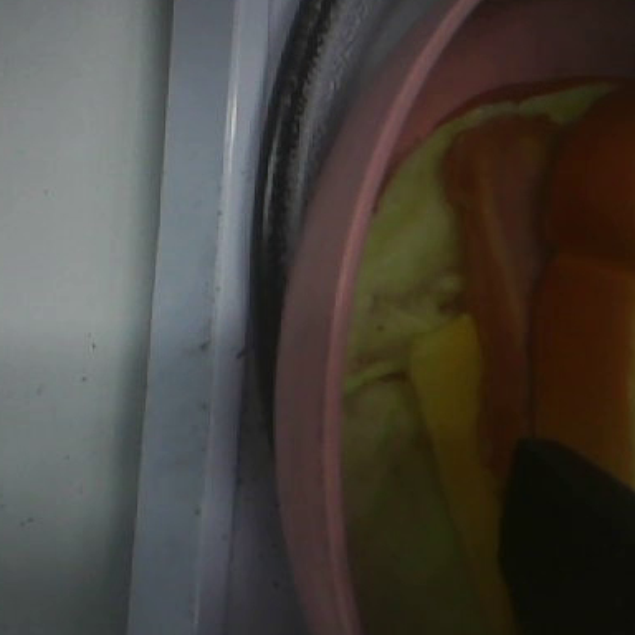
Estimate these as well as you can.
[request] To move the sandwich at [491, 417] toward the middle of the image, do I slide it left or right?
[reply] left
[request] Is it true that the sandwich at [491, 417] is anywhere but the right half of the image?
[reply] no
